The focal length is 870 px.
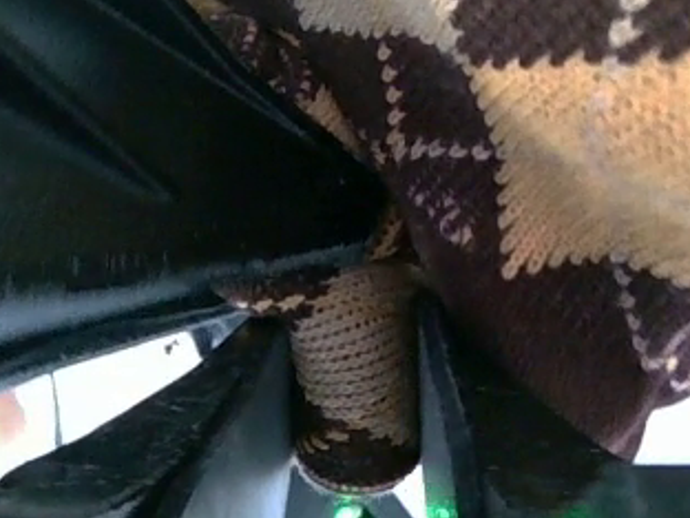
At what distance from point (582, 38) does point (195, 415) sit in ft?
0.180

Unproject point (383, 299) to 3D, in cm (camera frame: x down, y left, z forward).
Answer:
(0.6, -0.6, 12.6)

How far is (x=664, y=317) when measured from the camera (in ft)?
0.313

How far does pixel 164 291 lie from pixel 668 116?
5.9 centimetres

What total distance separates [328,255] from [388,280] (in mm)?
13

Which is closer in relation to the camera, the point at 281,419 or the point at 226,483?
the point at 226,483

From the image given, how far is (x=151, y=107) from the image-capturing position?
4.19 inches

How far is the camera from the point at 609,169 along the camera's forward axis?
0.080 meters

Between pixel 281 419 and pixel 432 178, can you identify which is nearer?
pixel 432 178

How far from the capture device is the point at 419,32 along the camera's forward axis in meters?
0.090

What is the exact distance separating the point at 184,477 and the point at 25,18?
57 mm

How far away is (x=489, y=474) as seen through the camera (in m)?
0.074

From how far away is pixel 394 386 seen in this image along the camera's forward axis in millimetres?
131

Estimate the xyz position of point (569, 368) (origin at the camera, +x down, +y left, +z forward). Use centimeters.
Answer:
(1.4, -2.8, 10.9)

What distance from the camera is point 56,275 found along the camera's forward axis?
0.294 feet

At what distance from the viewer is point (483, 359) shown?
0.368 feet

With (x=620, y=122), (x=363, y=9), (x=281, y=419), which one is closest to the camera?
(x=620, y=122)

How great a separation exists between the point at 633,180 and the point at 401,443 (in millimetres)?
69

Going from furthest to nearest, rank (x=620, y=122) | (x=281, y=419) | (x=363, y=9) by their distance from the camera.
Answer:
(x=281, y=419), (x=363, y=9), (x=620, y=122)

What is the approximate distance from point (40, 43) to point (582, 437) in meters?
0.074

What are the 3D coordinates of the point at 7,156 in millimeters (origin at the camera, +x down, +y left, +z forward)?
(-11, 35, 93)

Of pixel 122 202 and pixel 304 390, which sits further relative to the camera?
pixel 304 390

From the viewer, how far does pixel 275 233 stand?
11.1cm
